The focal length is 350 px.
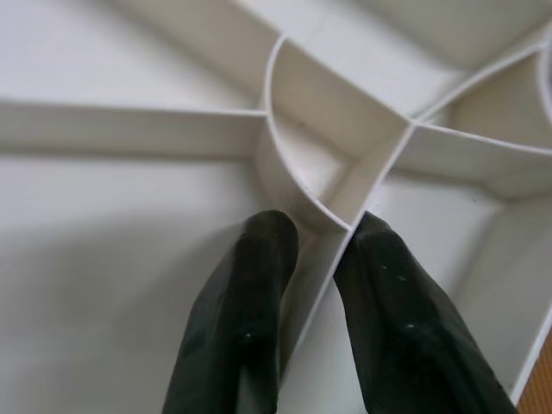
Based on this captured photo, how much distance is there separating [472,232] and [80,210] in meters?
0.128

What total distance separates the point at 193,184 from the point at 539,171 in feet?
0.330

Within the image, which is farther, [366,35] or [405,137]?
[366,35]

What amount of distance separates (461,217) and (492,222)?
0.037 ft

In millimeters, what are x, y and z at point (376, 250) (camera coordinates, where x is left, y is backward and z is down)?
(-20, -71, 9)

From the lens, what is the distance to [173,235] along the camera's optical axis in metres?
0.106

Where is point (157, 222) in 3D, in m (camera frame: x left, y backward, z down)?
(0.037, -0.106, 0.005)

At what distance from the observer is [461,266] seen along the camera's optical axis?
0.119 metres

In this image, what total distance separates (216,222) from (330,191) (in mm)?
37

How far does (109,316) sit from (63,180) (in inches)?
1.66

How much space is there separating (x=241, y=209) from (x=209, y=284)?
44 millimetres

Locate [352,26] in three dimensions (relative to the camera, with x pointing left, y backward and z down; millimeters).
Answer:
(-28, -133, -68)

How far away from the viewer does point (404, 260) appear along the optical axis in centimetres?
6.9

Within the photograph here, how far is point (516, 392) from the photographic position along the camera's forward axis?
8.6 cm

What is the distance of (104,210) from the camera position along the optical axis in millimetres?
104

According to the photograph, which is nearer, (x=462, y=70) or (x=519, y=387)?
(x=519, y=387)

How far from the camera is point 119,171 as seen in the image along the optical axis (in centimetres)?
10.6

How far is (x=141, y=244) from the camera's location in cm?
10.4

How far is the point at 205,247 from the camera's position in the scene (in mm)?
107

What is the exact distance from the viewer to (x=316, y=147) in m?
0.117
